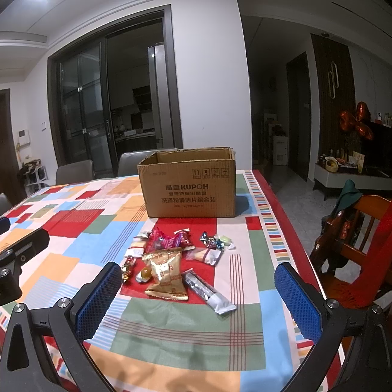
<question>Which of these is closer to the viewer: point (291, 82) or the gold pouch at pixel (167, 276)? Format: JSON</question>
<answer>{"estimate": "gold pouch at pixel (167, 276)"}</answer>
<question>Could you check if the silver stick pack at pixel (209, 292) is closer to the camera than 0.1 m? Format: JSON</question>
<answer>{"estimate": false}</answer>
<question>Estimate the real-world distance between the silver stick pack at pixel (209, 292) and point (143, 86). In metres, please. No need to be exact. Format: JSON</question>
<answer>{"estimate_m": 4.1}</answer>
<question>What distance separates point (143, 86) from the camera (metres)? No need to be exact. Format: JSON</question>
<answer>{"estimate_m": 3.3}</answer>
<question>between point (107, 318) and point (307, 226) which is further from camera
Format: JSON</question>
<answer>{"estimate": "point (307, 226)"}</answer>
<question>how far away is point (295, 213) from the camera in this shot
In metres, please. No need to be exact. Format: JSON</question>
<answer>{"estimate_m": 1.8}</answer>
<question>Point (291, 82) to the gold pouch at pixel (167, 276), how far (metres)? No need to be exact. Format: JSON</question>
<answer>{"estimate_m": 3.7}</answer>
